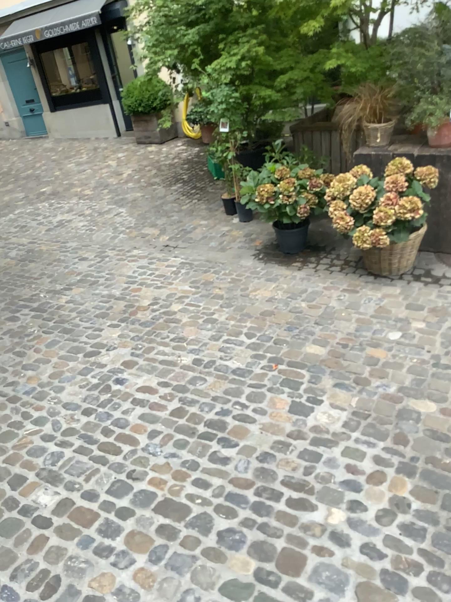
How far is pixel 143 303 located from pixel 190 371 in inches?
39.6

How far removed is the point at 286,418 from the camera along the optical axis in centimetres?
230

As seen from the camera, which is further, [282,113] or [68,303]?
[282,113]

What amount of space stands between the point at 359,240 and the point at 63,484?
2.28 m

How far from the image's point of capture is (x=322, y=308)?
3.19 m

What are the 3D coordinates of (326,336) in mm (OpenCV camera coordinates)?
(590, 242, 2877)

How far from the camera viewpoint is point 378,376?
98.2 inches

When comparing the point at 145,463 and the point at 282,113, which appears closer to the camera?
the point at 145,463

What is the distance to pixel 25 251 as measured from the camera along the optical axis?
4984 mm

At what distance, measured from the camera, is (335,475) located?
1956 millimetres

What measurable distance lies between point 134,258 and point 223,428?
2.47 metres

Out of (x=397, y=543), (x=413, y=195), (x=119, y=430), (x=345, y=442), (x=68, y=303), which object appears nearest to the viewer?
(x=397, y=543)

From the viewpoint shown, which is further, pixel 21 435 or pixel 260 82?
pixel 260 82

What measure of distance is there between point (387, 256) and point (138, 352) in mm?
1781

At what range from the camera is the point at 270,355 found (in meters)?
2.78

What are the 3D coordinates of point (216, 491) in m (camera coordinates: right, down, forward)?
(-0.03, 0.78, 1.96)

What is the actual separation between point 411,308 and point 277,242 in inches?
53.8

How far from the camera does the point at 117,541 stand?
5.95 feet

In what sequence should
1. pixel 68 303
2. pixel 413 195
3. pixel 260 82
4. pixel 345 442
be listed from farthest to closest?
pixel 260 82
pixel 68 303
pixel 413 195
pixel 345 442

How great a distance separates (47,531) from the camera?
190 cm

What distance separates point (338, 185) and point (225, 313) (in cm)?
116

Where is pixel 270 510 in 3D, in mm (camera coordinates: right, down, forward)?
(169, 799, 1844)

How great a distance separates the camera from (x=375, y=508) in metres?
1.80
